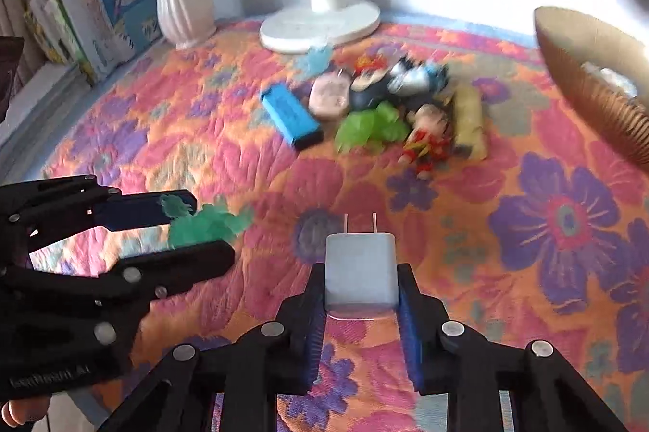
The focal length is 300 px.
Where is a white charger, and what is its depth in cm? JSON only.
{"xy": [360, 270], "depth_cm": 10.0}
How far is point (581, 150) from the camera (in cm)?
19.5
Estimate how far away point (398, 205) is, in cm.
17.6
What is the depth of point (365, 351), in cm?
12.8
